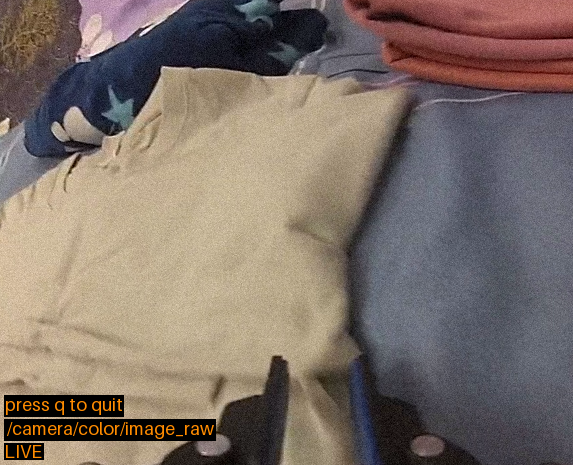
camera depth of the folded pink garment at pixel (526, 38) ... 0.181 metres.
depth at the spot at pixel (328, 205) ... 0.177 metres.
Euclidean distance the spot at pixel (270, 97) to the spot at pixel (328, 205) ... 0.129 metres.
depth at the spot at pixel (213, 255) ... 0.195 metres.
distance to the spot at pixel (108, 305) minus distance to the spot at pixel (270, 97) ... -0.065 metres.
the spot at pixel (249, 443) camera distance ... 0.080 metres.
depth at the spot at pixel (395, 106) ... 0.203 metres.
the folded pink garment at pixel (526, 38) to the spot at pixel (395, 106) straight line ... 0.087 metres.
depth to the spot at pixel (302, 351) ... 0.136 metres.
